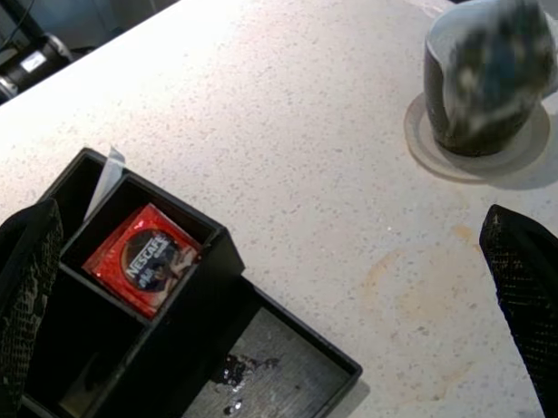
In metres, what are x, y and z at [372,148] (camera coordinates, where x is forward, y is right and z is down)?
(0.518, 0.079, -0.050)

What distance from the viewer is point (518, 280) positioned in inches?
4.50

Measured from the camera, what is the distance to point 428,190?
0.484 m

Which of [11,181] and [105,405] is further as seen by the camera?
[11,181]

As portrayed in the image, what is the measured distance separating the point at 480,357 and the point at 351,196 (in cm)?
16.1

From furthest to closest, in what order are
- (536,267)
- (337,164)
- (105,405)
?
(337,164)
(105,405)
(536,267)

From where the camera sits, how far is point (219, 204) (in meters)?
0.503

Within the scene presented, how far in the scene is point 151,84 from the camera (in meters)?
0.607

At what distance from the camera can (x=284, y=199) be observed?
0.497 meters

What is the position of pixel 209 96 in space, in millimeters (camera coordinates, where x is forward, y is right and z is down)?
(585, -68, -109)

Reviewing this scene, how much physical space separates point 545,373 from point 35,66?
1365mm

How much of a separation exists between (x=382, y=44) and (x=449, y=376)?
33.6 cm

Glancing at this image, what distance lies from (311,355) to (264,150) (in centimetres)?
20.1

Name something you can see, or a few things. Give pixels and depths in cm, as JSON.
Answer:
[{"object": "pale round coaster", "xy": [527, 155], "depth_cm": 48.9}, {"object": "black tray", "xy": [270, 413], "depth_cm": 38.8}]

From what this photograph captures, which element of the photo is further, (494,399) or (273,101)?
(273,101)

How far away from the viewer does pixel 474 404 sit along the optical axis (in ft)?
1.243

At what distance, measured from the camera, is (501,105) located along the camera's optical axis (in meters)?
0.436

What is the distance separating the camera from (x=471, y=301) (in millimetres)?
423
